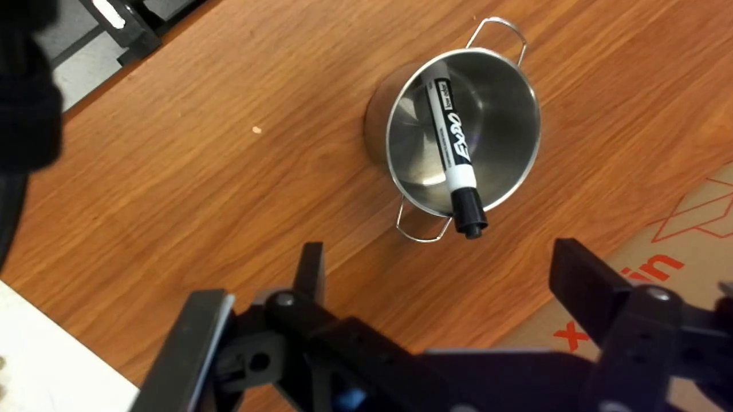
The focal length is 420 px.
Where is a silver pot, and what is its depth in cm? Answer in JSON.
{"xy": [497, 105], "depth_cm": 26.8}
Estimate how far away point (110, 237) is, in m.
0.273
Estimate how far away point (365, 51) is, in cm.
27.4
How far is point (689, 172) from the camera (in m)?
0.349
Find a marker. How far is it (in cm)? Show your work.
Pixel: (469, 216)
Opposite edges: (440, 154), (467, 147)
Apparent span = sqrt((467 - 440)^2 + (154 - 147)^2) = 28 px
True span ≈ 1.6 cm
Distance from the camera = focal length * true span / apparent span = 420 * 1.6 / 28 = 24.0 cm
